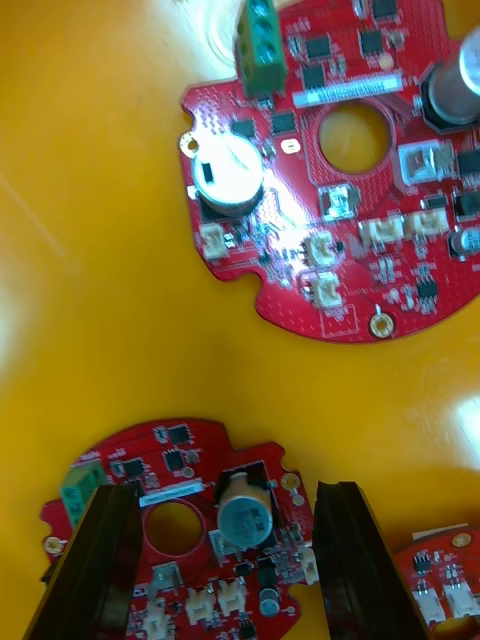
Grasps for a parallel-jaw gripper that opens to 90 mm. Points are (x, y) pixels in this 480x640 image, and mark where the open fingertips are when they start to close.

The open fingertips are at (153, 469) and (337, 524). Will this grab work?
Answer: Yes

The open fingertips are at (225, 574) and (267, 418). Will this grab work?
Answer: Yes

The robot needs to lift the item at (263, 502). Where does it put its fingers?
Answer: [[185, 495], [304, 499]]

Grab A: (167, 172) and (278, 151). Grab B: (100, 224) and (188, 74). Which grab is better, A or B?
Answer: A

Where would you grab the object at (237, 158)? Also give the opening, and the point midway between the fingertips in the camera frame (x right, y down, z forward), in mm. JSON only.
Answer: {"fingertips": [[220, 117], [228, 277]], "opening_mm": 40, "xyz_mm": [-2, -28, 99]}

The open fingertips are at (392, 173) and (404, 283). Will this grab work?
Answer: Yes

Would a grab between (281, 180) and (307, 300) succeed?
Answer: No

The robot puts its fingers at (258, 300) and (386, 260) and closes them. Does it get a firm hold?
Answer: No

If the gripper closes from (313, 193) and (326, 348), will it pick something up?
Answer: Yes

